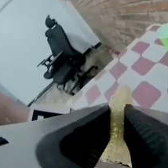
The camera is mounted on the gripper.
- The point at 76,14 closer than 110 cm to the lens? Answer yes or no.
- no
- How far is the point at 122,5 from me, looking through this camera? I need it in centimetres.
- 59.4 cm
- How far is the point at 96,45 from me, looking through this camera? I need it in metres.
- 2.821 m
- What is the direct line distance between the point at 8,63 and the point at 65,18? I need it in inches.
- 71.3 in
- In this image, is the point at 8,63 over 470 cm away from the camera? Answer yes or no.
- no
